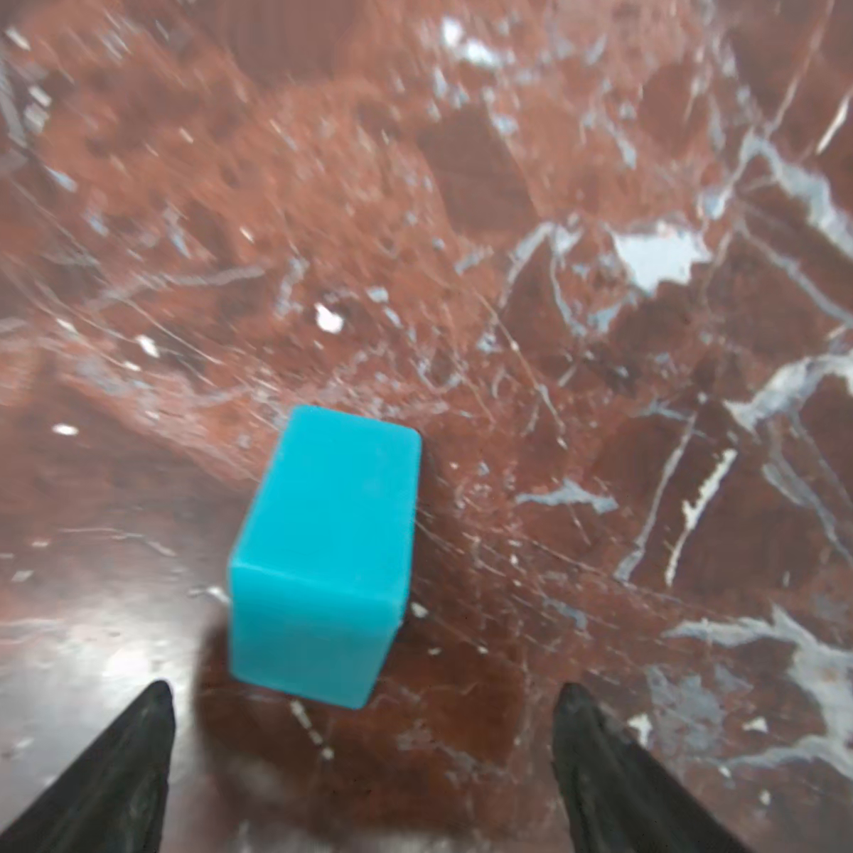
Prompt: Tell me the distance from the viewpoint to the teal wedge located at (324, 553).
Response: About 8 cm

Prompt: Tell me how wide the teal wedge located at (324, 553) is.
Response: About 3 cm

